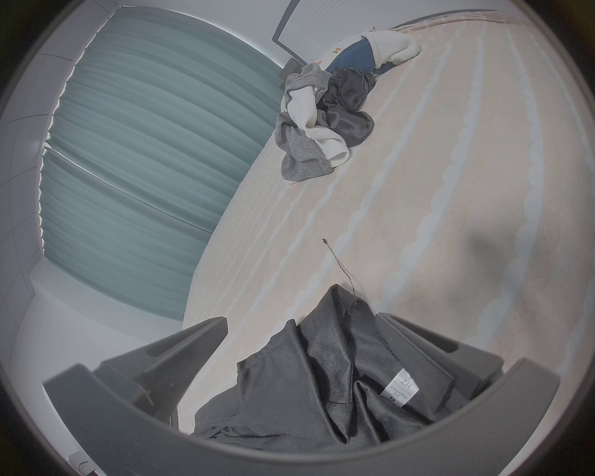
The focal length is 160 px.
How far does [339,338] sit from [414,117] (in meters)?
0.276

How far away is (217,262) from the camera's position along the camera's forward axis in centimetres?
64.7

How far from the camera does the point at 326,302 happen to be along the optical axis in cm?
14.0

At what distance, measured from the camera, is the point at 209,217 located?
1465mm

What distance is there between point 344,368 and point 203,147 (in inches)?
63.76

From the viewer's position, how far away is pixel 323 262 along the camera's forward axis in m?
0.190

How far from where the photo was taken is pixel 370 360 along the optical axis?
9.6 centimetres

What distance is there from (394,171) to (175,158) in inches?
64.03

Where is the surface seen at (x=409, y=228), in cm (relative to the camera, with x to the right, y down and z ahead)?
(9.9, -0.8, 12.5)

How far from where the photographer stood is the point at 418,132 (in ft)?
0.469

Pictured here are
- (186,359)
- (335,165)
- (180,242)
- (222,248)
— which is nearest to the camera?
(186,359)

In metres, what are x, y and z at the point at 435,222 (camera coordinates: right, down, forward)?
(0.114, -0.013, 0.107)

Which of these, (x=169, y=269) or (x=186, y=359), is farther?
(x=169, y=269)

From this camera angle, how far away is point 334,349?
11.8 centimetres

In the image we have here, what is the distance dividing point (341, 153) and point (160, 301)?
2570 millimetres

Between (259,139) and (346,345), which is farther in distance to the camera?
(259,139)

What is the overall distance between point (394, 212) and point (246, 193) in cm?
71.2

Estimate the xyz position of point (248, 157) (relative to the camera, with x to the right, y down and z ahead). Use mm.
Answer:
(-441, -731, 1337)

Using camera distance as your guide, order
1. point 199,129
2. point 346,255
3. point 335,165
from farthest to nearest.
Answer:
point 199,129 > point 335,165 > point 346,255

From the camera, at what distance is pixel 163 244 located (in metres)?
1.397

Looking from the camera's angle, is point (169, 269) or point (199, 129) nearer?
point (199, 129)

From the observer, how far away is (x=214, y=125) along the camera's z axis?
109.9 centimetres

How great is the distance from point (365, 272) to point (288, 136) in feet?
0.982
